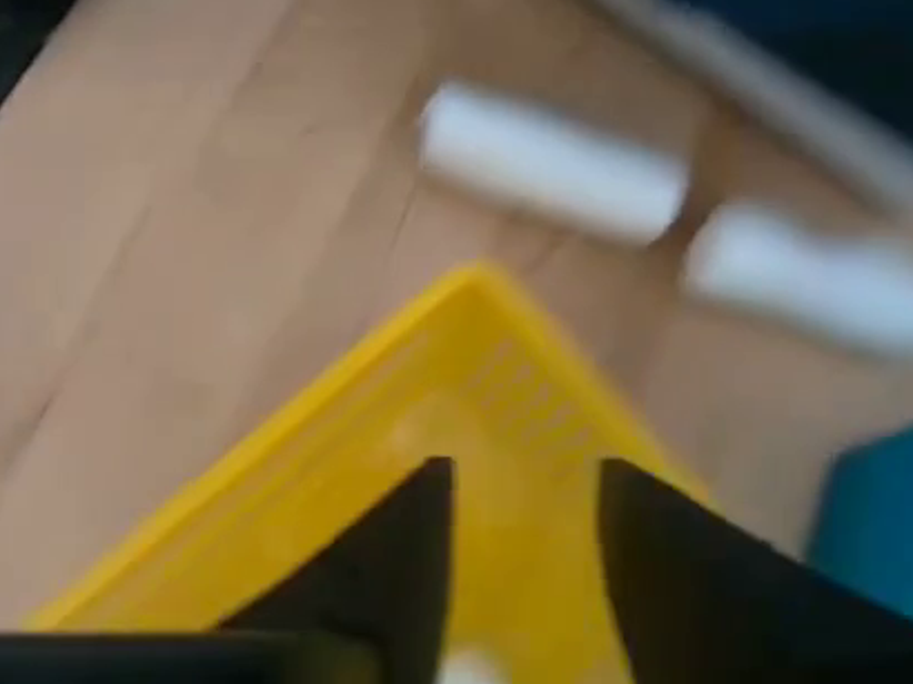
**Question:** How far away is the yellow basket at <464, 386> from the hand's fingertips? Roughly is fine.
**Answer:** The gap is 0.11 metres.

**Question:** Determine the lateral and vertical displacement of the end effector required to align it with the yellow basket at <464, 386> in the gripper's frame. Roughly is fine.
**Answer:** Shift 0.01 metres left and 0.03 metres down.

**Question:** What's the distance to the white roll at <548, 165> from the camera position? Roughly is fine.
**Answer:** Its depth is about 0.21 metres.

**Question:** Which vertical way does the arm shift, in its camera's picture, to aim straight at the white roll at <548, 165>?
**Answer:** Up, toward the white roll at <548, 165>.

